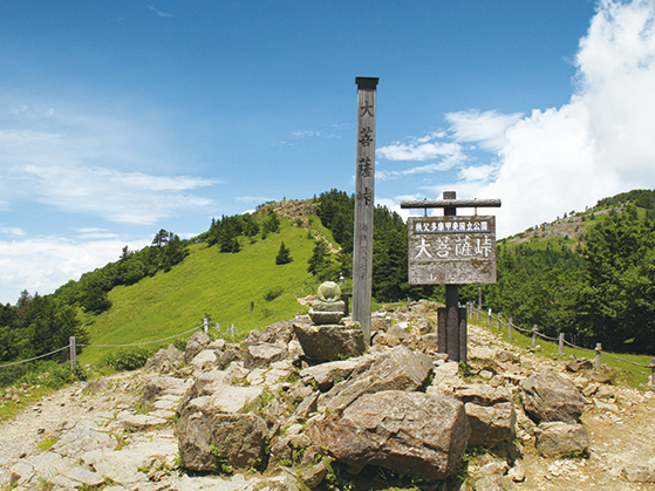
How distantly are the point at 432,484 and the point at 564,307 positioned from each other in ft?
116

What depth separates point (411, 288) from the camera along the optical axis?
43.8m

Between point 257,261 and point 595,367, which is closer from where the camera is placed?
point 595,367

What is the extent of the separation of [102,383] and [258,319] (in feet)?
64.2

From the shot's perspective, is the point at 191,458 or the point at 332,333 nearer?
the point at 191,458

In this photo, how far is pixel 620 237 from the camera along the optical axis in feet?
107

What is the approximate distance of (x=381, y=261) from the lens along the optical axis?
45420mm

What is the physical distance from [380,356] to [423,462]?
8.24 ft

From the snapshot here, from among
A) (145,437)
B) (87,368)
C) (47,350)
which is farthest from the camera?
(47,350)

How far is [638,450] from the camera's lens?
790cm

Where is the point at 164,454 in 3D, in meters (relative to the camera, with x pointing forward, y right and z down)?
(7.04, -2.93, 3.75)

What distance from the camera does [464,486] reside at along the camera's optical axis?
6.30 metres

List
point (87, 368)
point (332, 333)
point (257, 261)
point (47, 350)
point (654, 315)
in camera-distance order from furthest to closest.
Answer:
point (257, 261)
point (47, 350)
point (654, 315)
point (87, 368)
point (332, 333)

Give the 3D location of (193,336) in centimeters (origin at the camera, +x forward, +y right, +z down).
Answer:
(1547, -527, 361)

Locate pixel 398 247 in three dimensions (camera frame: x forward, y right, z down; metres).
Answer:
(45.80, 8.25, 0.30)

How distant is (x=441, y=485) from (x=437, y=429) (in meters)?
1.10

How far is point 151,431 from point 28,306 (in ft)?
220

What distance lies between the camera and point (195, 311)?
173 feet

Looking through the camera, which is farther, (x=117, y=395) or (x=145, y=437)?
(x=117, y=395)

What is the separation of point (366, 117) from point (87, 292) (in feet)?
261

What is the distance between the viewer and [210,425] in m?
6.55

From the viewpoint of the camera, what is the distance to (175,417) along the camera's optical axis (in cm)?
907

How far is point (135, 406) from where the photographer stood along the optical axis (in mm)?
10708
